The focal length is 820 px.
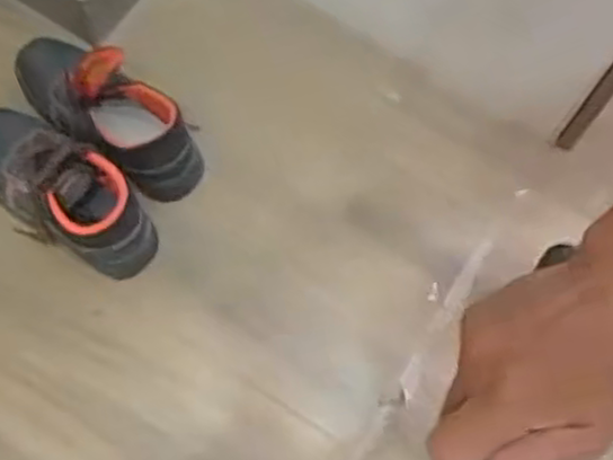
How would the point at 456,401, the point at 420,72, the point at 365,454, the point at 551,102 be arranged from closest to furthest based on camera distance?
the point at 456,401
the point at 365,454
the point at 551,102
the point at 420,72

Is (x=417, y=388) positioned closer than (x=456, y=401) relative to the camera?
No

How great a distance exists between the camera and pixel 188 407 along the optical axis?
94.1 cm

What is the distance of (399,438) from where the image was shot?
0.955m

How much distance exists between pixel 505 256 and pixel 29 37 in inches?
27.20

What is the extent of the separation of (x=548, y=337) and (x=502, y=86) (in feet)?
2.544

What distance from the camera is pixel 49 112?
1023 mm

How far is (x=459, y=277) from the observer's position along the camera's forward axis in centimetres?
104.7

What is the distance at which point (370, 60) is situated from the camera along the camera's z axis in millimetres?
1144

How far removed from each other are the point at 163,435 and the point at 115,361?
10.4cm

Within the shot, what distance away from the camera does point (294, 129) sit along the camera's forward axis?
43.42 inches

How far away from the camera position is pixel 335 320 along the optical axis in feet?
3.308

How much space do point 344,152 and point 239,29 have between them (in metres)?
0.216

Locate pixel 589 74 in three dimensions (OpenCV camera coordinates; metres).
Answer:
(0.338, -0.185, 0.982)

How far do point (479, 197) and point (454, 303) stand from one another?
151mm

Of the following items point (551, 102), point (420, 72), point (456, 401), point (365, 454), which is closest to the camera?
point (456, 401)

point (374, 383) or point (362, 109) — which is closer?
point (374, 383)

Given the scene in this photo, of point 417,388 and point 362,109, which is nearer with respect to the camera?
point 417,388

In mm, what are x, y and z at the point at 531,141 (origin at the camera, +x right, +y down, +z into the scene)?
(299, -118, 1096)

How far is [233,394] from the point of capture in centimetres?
95.3

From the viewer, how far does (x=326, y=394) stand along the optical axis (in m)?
0.966

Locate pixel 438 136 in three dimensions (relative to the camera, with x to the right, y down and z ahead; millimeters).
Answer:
(179, -126, 1114)

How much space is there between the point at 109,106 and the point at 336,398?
0.455 metres
